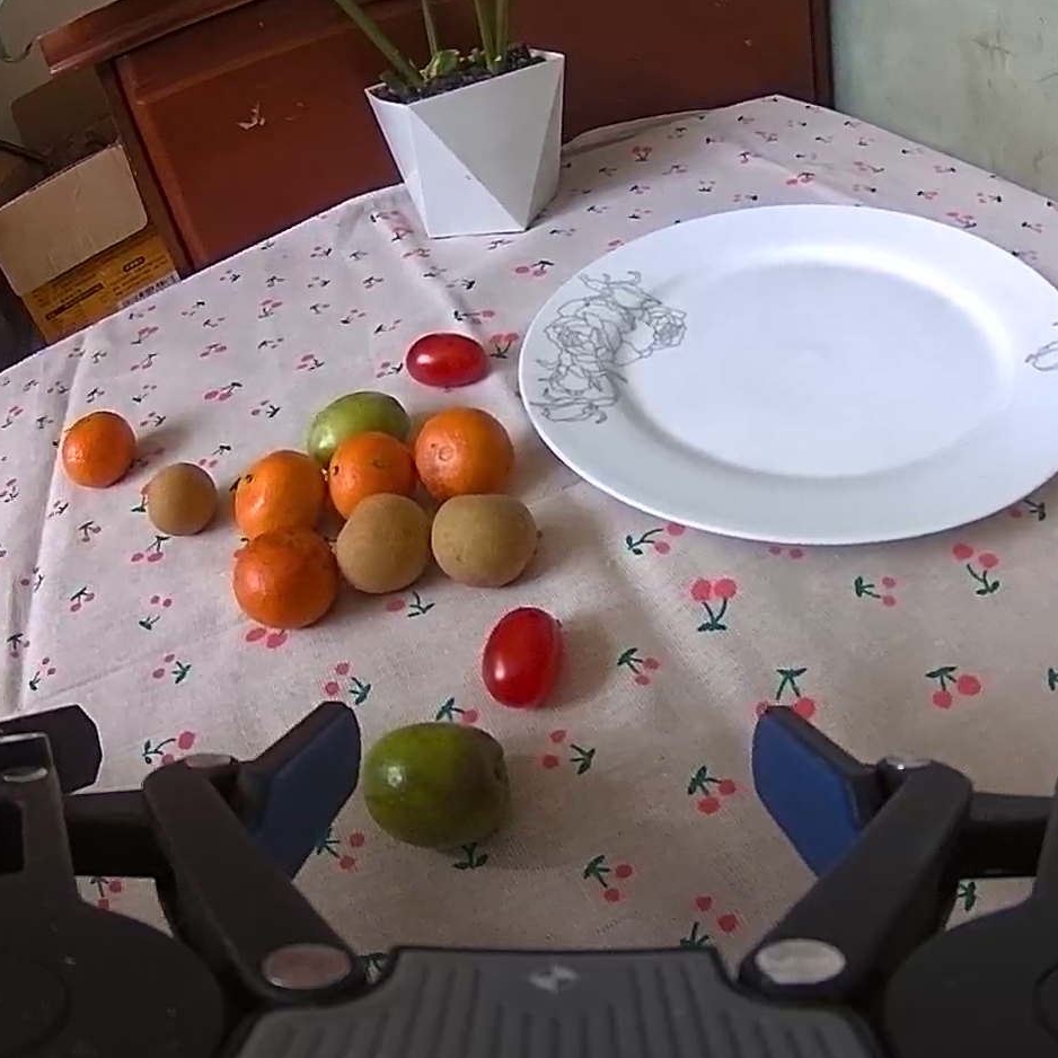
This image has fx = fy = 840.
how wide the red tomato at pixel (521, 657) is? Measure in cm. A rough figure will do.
2 cm
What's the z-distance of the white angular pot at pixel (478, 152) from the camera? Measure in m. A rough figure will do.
0.38 m
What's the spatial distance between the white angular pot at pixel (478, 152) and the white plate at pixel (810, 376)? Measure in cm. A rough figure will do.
21 cm
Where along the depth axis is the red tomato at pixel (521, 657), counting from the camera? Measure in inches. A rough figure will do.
8 in
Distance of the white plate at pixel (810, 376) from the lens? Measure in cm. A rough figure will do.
28 cm
